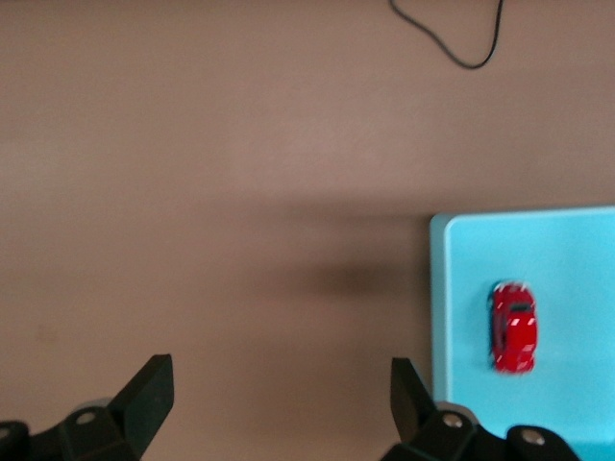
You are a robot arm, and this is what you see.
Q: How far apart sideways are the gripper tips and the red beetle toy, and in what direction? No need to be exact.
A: Right: 24 centimetres
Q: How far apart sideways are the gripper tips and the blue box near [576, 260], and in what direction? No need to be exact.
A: Right: 32 centimetres
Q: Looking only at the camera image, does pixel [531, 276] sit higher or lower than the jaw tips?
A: Higher
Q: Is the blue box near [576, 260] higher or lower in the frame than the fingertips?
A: Higher
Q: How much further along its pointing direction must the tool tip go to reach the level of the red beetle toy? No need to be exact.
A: 24 centimetres
